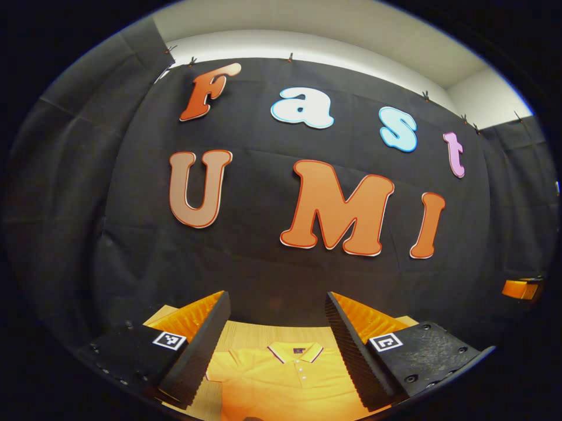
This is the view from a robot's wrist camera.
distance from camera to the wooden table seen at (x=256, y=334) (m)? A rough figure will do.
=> I'd estimate 0.51 m.
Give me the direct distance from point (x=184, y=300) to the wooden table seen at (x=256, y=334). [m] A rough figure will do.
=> Looks like 0.33 m.
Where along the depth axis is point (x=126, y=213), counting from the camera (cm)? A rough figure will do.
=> Approximately 56 cm.
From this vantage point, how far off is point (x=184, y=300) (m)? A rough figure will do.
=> The camera is 0.60 m from point (x=184, y=300).
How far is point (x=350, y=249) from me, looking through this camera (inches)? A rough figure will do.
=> That's 24 in.
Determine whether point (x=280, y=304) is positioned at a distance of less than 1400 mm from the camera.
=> yes
